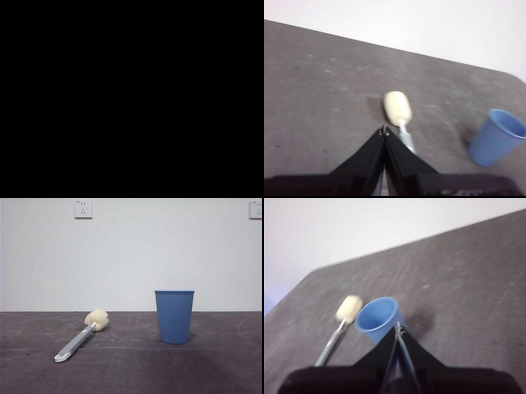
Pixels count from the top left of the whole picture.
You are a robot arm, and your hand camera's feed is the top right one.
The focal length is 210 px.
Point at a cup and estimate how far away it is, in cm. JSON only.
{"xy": [497, 137], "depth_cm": 40.5}
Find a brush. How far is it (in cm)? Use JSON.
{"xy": [398, 110], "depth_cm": 44.6}
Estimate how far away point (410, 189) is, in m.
0.063
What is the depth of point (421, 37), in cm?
82.6
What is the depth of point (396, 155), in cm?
9.3
